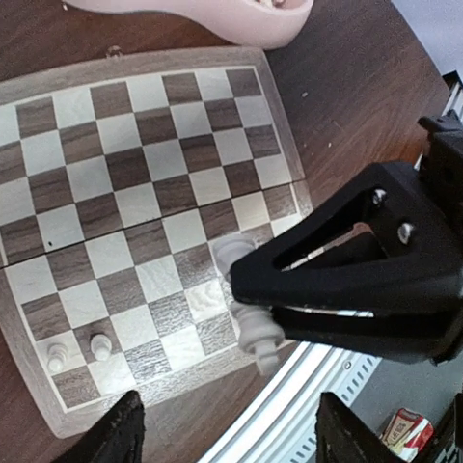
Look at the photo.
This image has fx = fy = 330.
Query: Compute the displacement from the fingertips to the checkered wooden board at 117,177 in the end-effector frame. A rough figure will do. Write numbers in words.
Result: left nine centimetres, up three centimetres and forward seventeen centimetres
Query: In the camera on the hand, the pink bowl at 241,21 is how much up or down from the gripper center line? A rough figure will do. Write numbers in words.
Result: up seventeen centimetres
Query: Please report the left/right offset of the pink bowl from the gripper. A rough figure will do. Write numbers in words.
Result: right one centimetre
